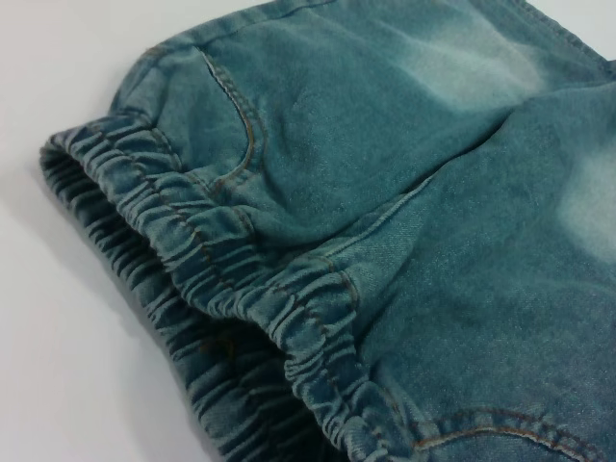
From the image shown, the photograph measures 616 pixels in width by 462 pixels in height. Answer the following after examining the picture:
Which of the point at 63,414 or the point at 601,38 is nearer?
the point at 63,414

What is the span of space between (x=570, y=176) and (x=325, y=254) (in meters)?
0.20

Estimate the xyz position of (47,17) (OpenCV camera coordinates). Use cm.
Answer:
(-13.4, -11.5, 31.4)

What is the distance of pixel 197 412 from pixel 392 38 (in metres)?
0.31

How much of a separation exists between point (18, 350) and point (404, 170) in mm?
208

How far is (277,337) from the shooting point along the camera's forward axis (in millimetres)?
212

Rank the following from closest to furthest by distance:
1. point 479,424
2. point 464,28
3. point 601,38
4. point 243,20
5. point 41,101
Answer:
point 479,424 < point 41,101 < point 243,20 < point 464,28 < point 601,38

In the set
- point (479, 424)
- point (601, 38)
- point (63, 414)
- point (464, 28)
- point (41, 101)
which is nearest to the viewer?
point (63, 414)

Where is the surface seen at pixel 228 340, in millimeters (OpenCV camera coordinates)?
(-29, 43, 236)

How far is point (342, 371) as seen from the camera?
0.22 m

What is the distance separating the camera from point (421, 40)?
436 millimetres

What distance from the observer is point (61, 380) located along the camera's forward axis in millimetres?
213

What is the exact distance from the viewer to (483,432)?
244 millimetres

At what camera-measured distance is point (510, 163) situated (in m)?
0.34

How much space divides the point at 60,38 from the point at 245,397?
0.21 meters

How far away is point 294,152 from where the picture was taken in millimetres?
305

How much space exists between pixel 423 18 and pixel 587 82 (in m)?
0.16

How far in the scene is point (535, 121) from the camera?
362 millimetres

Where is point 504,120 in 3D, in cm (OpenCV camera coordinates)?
(12.7, -7.1, 36.8)

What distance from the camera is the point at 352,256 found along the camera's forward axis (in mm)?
259

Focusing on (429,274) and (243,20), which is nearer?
(429,274)

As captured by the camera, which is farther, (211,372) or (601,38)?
(601,38)

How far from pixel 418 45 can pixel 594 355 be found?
0.811ft
